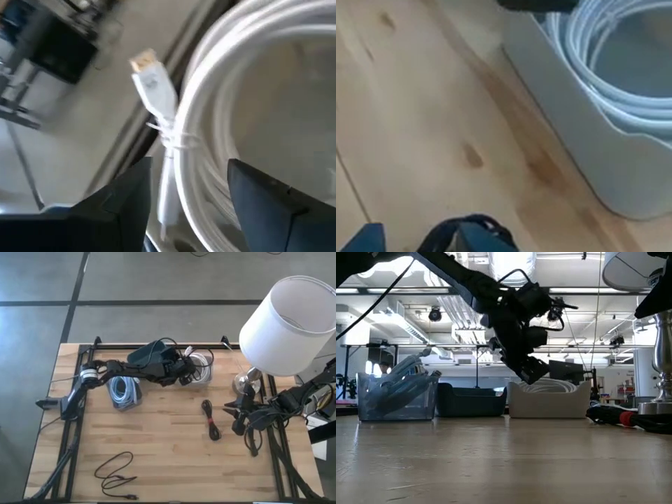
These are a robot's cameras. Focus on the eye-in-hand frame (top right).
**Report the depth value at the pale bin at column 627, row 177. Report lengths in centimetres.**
about 30.4 centimetres

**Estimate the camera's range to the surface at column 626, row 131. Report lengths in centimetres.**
about 30.7 centimetres

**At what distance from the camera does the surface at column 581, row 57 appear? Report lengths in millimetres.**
about 354 millimetres

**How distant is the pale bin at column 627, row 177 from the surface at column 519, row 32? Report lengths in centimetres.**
about 12.5 centimetres

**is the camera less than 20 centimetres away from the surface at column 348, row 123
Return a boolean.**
false

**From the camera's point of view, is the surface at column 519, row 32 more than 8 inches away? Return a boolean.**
true

